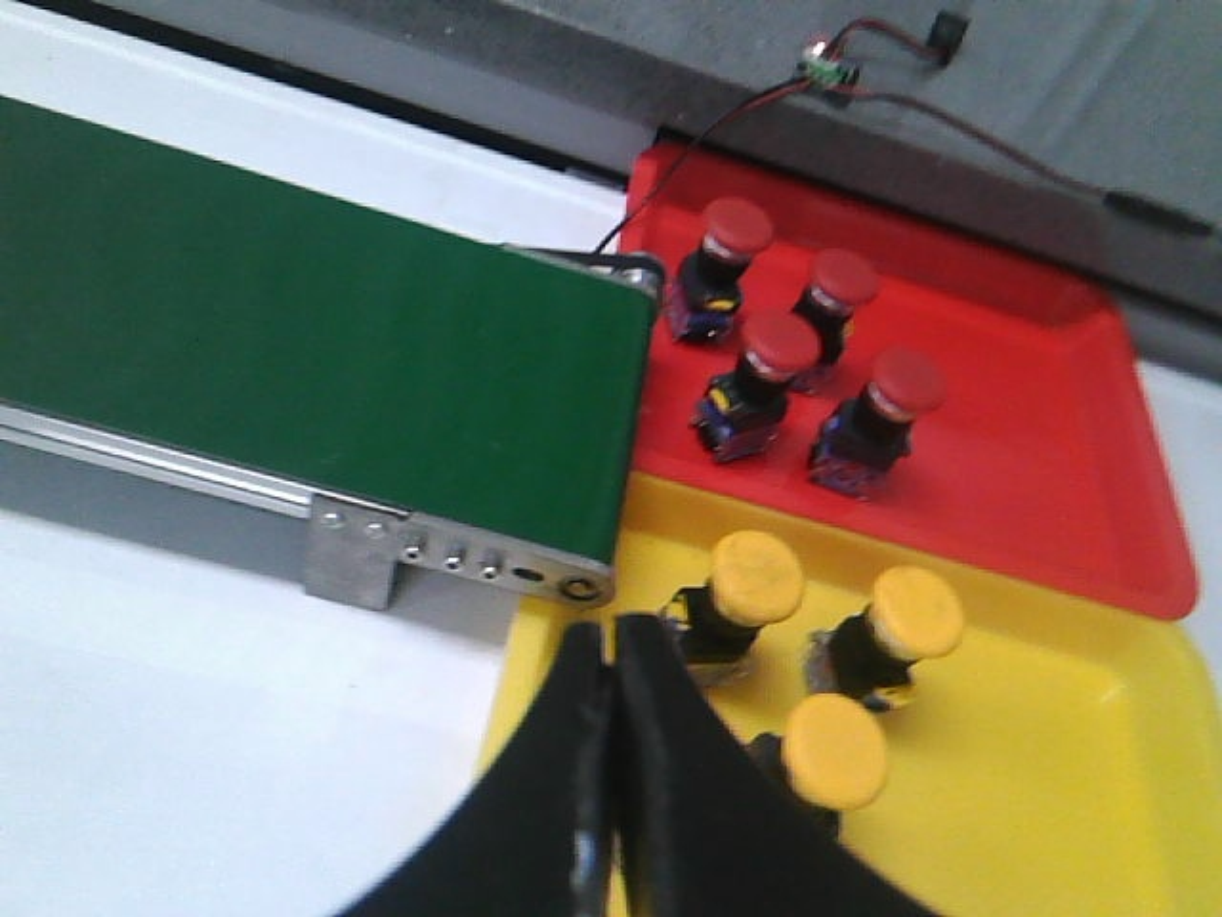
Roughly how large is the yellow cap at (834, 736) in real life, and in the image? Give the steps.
Real size: about 3.7 cm
Edges: (834, 694), (834, 809)
Size in pixels = 809 - 694 = 115 px
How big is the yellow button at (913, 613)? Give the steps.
Real size: about 3.7 cm
Edges: (869, 613), (963, 613)
Size in pixels = 963 - 869 = 94 px
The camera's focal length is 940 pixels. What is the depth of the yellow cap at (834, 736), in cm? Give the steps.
Distance = focal length * real size / size in pixels = 940 * 3.7 / 115 = 30.2 cm
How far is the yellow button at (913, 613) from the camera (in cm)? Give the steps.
Distance = focal length * real size / size in pixels = 940 * 3.7 / 94 = 37.0 cm
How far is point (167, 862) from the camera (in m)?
0.313
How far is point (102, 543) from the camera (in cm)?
37.0
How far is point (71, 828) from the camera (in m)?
0.312
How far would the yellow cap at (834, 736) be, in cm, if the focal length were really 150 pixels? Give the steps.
Distance = focal length * real size / size in pixels = 150 * 3.7 / 115 = 4.8 cm
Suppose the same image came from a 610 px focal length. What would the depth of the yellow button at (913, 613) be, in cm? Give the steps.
Distance = focal length * real size / size in pixels = 610 * 3.7 / 94 = 24.0 cm
